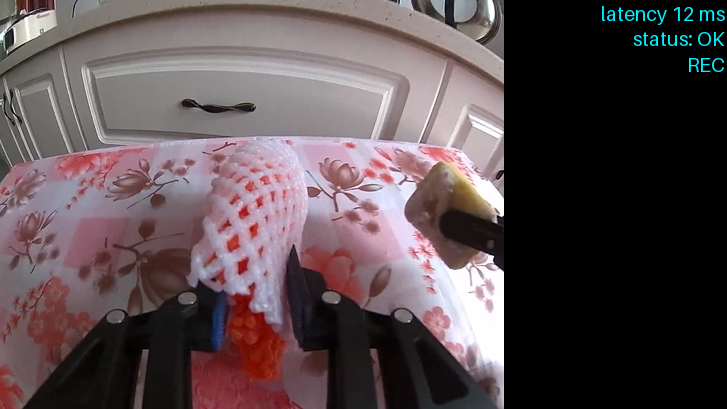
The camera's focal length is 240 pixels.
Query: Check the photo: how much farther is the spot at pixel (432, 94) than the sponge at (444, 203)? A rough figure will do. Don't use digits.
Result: sixteen centimetres
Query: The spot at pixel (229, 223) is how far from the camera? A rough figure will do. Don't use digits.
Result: nine centimetres
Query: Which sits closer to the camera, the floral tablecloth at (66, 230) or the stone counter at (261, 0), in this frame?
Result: the floral tablecloth
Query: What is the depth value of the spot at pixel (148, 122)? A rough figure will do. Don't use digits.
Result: forty-two centimetres
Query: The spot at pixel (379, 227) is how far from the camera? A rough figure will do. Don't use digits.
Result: nineteen centimetres
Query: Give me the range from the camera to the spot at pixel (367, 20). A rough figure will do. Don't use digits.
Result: twenty-one centimetres
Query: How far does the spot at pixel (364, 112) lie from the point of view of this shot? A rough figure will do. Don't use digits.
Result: thirty-three centimetres
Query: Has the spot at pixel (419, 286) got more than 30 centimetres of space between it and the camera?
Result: nope
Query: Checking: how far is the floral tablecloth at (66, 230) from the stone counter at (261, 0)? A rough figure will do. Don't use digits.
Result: thirty-four centimetres
